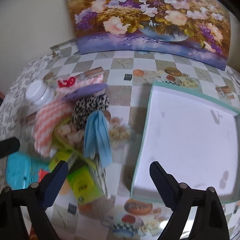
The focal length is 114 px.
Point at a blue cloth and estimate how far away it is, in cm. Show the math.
Pixel: (97, 136)
Edge pixels: (84, 140), (109, 139)
Apparent size = √((109 − 84)² + (140 − 139)²) = 25 px
Physical size ≈ 4.1 cm
Distance from the camera = focal length × physical size ÷ apparent size = 114 × 4.1 ÷ 25 = 18.7 cm
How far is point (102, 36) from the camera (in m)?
0.292
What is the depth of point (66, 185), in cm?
20.7
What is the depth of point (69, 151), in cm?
19.2
